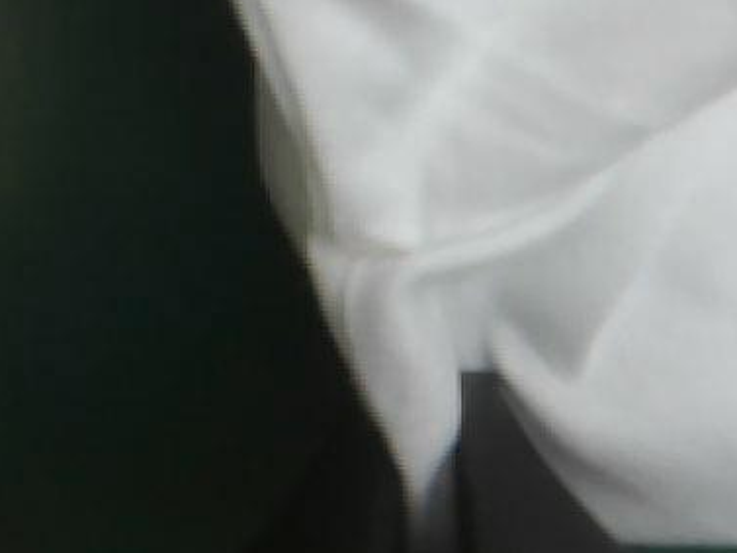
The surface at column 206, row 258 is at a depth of 11.2 centimetres.
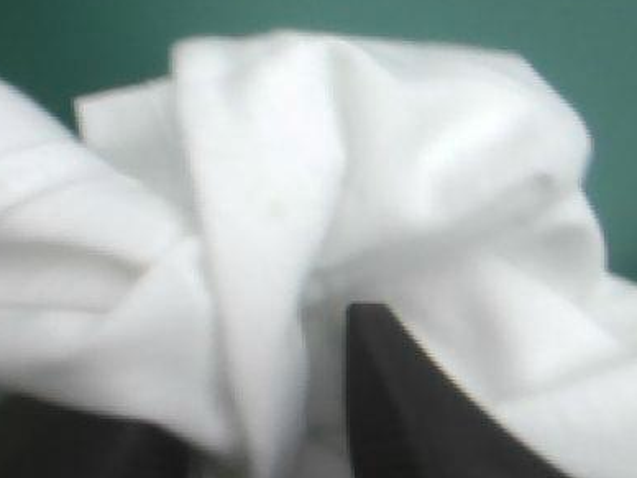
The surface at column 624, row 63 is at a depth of 15.7 centimetres.
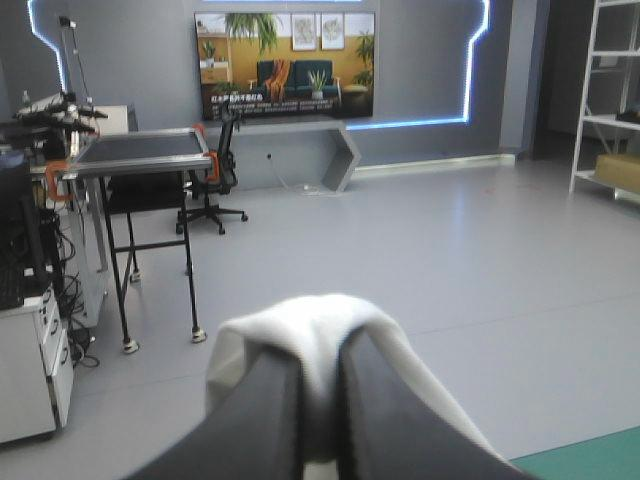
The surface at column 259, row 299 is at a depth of 297.3 centimetres.
